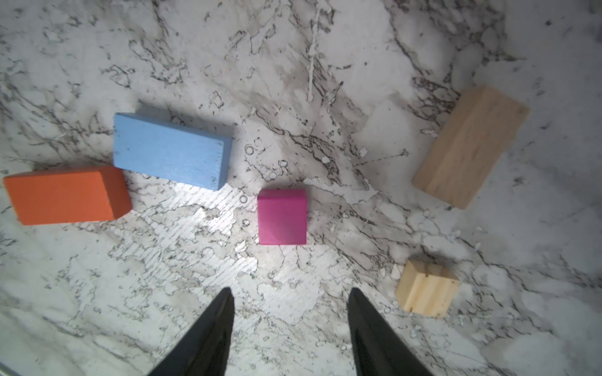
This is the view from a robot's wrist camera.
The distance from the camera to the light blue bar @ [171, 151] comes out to 11.7 cm.
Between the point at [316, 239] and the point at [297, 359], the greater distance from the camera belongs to the point at [297, 359].
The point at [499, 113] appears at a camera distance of 11.1 cm.
